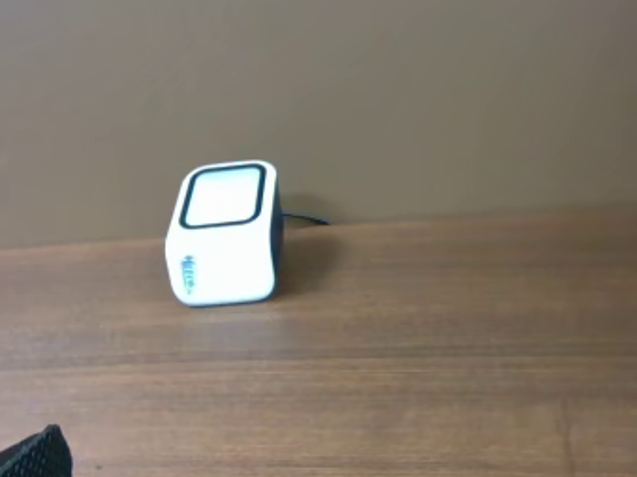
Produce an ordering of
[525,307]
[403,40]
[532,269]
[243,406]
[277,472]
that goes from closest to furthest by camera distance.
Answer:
[277,472], [243,406], [525,307], [532,269], [403,40]

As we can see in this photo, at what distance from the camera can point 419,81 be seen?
0.568 metres

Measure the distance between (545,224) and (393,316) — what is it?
0.203 m

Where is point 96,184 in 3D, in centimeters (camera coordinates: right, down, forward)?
(-23.6, -5.7, 67.4)

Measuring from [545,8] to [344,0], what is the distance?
17.8 centimetres

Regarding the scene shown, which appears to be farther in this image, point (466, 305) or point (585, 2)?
point (585, 2)

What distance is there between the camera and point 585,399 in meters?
0.354

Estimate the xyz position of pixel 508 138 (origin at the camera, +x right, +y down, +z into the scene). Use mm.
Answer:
(184, -97, 577)

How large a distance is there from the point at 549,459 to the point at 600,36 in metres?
0.384

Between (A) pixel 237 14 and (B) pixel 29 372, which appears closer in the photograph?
(B) pixel 29 372

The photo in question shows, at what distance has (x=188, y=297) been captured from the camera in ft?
1.725

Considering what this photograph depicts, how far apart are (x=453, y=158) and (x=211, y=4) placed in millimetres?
270

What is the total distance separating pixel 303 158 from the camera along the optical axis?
2.038ft

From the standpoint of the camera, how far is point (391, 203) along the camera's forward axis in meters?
0.627

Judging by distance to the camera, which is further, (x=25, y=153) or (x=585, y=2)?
(x=25, y=153)

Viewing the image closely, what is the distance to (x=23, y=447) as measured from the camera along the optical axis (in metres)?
0.088

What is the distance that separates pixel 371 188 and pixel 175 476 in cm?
35.4

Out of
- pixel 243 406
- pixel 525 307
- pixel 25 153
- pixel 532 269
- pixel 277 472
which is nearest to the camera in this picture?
pixel 277 472

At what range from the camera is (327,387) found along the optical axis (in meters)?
0.406

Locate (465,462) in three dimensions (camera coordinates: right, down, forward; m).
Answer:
(0.081, 0.123, 0.327)

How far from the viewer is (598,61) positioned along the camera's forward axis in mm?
532

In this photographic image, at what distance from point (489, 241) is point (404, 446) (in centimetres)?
26.5

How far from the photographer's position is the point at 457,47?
54.9 centimetres
